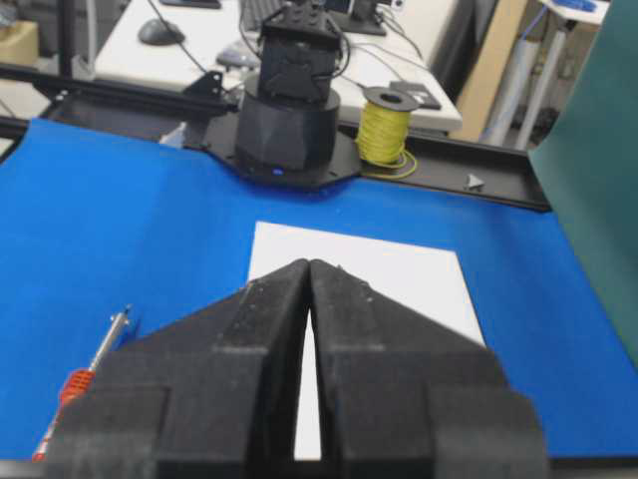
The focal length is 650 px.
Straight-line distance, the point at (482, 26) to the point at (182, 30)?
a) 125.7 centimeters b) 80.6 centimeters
a
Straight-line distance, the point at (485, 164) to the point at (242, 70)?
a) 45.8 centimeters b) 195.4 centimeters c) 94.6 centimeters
a
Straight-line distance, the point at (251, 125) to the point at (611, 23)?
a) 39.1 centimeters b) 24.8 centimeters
a
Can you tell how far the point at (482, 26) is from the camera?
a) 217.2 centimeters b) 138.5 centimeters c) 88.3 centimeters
a
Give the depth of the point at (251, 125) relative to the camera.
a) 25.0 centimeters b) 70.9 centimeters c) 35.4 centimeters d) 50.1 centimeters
b
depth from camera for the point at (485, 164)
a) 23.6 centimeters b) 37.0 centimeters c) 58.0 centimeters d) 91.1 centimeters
d
